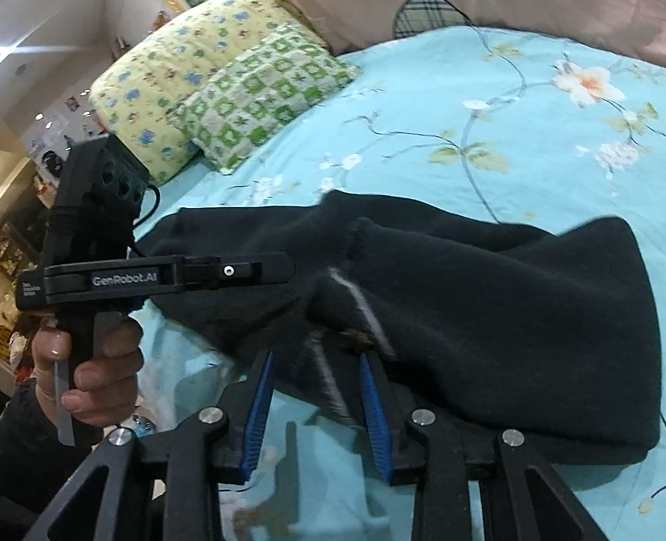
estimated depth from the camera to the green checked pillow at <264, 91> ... 49.8 centimetres
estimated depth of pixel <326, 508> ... 12.6 centimetres
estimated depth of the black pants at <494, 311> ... 11.7 centimetres
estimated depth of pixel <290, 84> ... 49.9 centimetres
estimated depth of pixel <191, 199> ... 50.3 centimetres
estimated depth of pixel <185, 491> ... 4.7 centimetres
